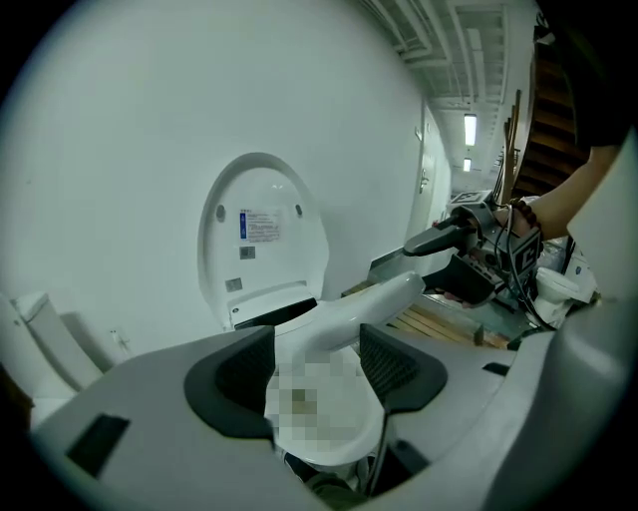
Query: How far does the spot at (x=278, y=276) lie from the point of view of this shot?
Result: 53.7 cm from the camera.
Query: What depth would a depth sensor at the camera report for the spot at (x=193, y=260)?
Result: The depth is 41.7 cm.
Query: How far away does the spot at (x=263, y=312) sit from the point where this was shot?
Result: Maybe 46.4 cm.
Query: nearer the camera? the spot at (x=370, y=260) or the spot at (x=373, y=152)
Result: The spot at (x=373, y=152) sits closer.
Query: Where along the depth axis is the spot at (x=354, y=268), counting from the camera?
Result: The spot at (x=354, y=268) sits about 114.2 cm away.
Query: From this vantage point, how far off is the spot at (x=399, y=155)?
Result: About 107.8 cm.
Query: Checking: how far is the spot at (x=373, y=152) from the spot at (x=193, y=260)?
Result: It comes to 111.9 cm.
